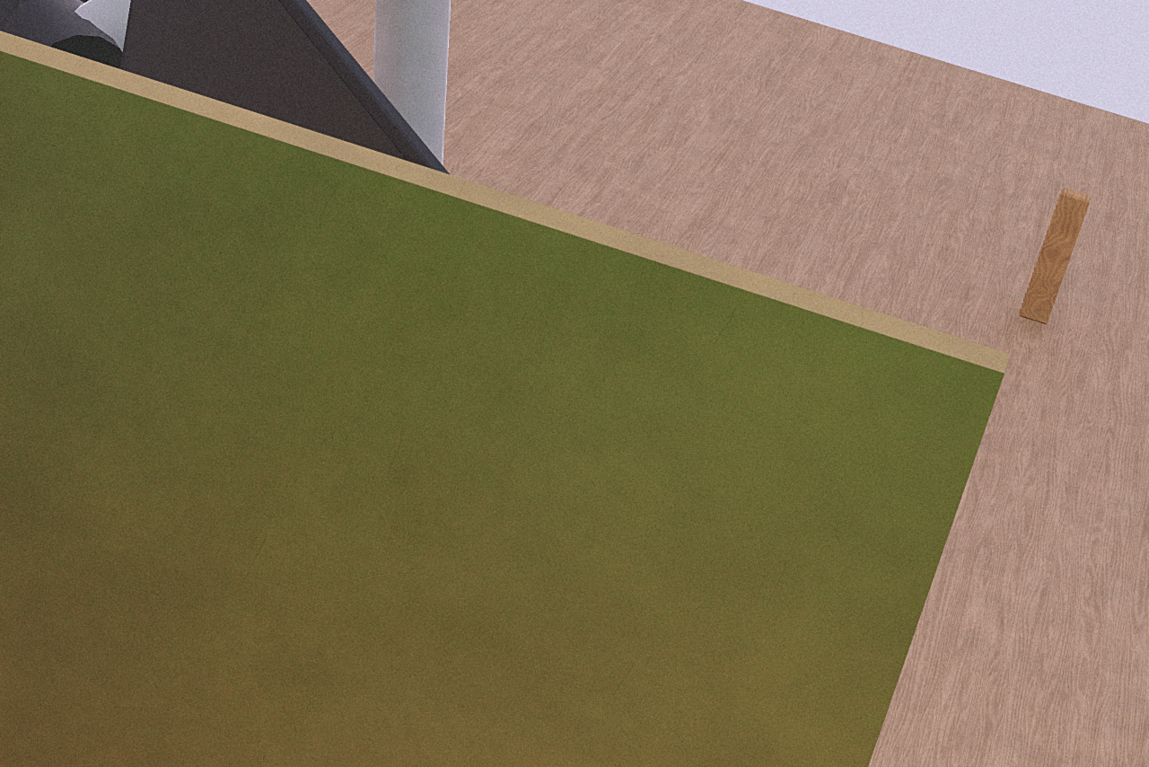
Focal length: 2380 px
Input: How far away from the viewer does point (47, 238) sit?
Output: 0.94 m
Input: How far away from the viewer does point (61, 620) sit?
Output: 1.01 m
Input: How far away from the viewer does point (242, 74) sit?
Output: 1.34 m
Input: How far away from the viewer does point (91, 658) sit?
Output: 1.02 m
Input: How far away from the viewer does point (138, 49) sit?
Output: 1.53 m
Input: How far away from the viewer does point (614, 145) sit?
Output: 4.92 m
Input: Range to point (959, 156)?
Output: 5.38 m
